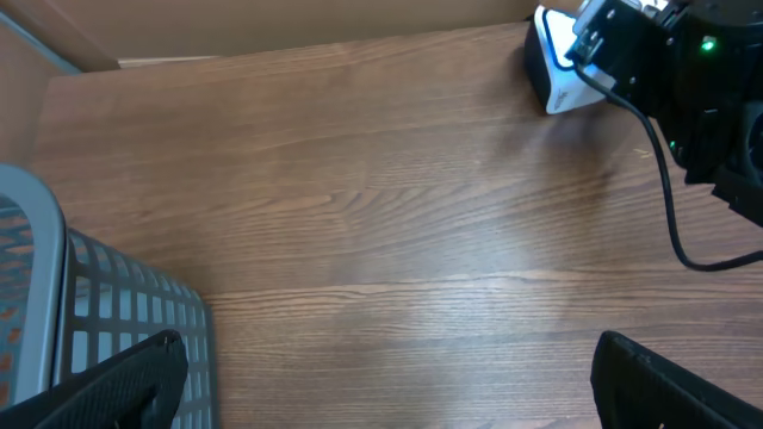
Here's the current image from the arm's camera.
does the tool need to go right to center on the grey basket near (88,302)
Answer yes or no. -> No.
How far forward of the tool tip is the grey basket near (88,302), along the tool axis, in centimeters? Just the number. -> 14.4
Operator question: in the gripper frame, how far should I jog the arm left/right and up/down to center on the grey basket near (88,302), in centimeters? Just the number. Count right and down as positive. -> (-20.7, 10.1)
